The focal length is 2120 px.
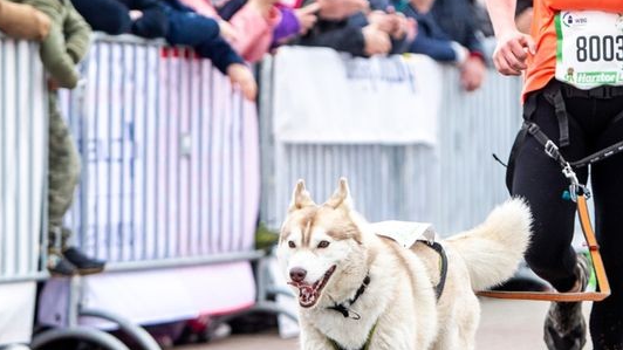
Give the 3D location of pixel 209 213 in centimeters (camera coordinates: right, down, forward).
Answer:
(-58, 22, 1210)

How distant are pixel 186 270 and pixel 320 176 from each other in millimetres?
1397

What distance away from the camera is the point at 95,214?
11.3m

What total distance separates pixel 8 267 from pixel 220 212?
1.90 m

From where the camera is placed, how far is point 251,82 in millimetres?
11770

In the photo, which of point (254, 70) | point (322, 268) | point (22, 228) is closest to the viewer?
point (322, 268)

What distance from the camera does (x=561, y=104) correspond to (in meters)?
7.71

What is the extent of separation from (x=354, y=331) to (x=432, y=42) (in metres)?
7.71

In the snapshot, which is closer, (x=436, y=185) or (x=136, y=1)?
(x=136, y=1)

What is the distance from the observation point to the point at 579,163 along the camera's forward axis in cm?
771

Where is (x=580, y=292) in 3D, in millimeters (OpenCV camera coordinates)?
(995, 434, 7813)

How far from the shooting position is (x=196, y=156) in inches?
469

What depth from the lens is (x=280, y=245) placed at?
6.91 m

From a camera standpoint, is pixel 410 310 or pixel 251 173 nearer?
pixel 410 310

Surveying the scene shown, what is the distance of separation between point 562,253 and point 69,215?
157 inches

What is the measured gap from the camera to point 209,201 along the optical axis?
12084 millimetres

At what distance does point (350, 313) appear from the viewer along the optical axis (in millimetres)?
6618

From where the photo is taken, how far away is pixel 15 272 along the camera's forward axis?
10.7 meters

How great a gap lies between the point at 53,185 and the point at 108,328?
0.99 m

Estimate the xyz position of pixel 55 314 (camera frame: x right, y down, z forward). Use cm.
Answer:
(-135, 73, 1118)

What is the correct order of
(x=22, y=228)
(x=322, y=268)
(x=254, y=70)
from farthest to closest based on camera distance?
(x=254, y=70) > (x=22, y=228) > (x=322, y=268)

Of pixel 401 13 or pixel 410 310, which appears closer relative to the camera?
pixel 410 310

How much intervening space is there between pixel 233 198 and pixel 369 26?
1520mm
